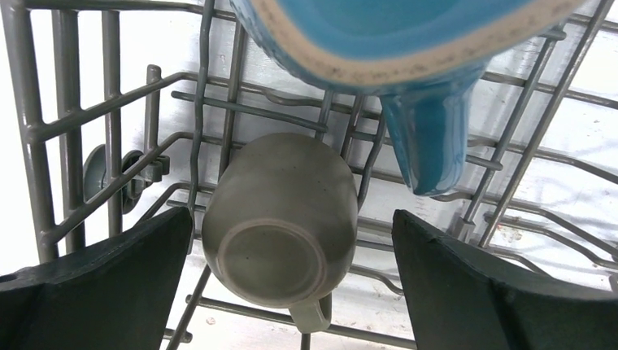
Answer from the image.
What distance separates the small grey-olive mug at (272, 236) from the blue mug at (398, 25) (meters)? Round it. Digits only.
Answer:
0.09
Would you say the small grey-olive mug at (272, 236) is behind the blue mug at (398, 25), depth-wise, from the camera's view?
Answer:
yep
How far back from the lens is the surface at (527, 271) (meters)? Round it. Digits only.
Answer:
0.08
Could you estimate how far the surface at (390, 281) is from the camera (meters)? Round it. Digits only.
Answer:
0.21
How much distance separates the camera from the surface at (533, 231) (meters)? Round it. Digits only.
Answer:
0.19
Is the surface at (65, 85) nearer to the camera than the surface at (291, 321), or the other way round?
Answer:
surface at (65, 85)
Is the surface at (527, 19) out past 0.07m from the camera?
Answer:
nope
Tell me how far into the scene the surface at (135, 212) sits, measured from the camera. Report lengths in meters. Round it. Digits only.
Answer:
0.20
